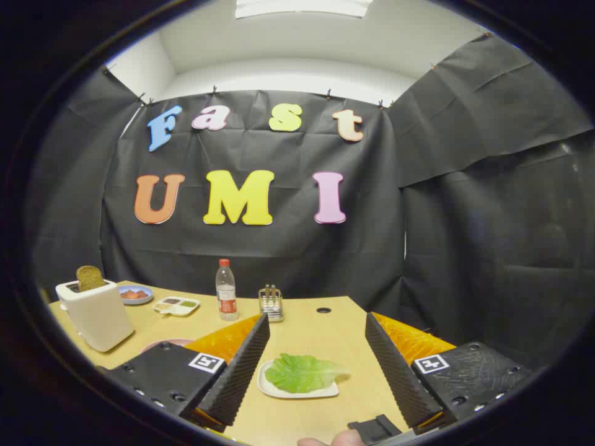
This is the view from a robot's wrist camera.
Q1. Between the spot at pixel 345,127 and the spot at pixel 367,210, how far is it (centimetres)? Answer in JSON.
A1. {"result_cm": 65.2}

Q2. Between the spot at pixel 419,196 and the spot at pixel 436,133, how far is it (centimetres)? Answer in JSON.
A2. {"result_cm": 41.1}

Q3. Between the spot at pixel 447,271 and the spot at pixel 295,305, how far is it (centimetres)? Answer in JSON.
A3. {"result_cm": 68.2}

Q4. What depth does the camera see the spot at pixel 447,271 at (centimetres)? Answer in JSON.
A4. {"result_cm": 66.3}

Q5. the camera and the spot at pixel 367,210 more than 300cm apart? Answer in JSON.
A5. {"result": false}

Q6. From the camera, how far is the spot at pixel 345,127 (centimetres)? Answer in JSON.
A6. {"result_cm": 113.4}

